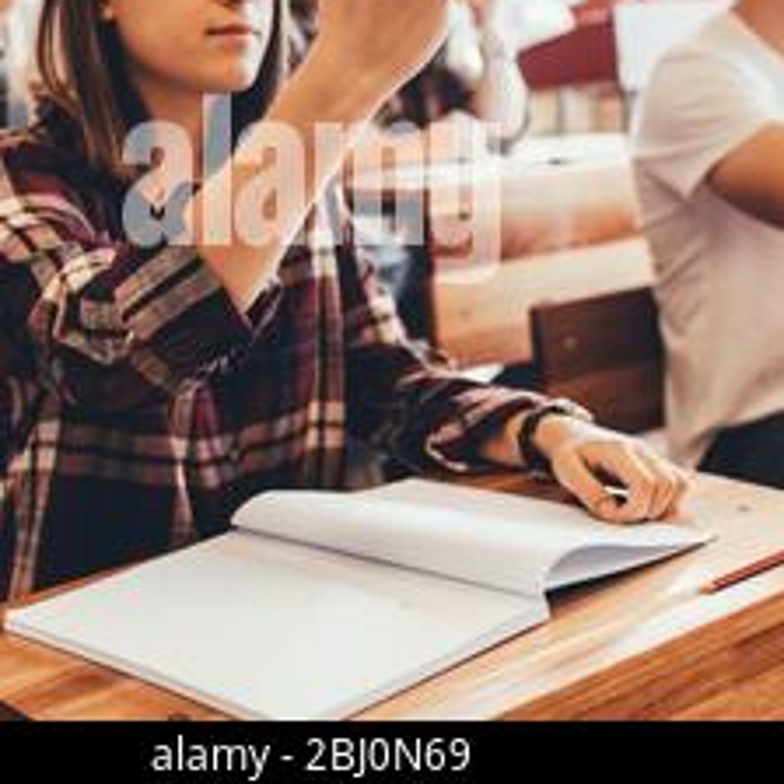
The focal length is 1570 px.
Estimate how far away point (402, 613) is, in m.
0.699
